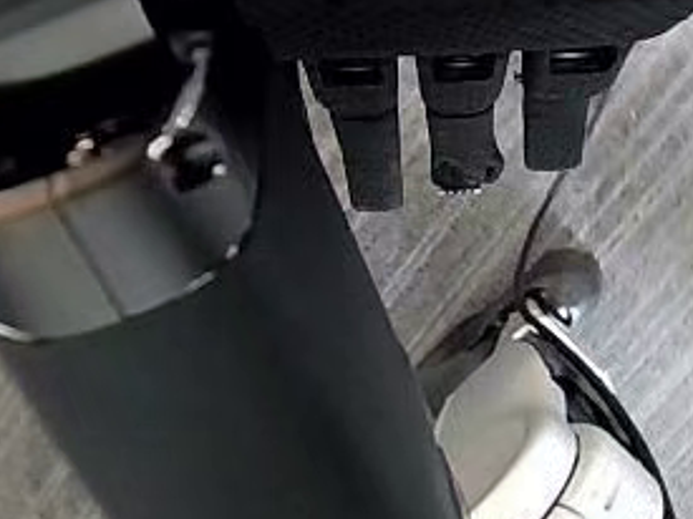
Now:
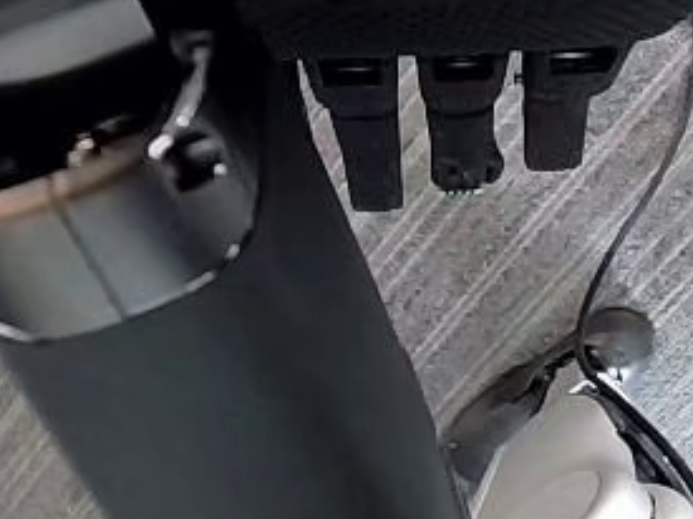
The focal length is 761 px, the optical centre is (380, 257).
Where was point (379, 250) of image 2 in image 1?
hidden
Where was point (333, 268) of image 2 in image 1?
on the gripper
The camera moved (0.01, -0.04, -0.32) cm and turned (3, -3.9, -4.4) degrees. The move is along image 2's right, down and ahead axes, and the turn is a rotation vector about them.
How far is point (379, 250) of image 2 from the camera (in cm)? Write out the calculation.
Same point in image 1: hidden, so can't triangulate
Depth by eye ≈ 61.4 cm
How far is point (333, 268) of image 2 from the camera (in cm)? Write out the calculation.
Same point in image 1: it moves with the camera, so can't triangulate
Depth by eye ≈ 8.1 cm
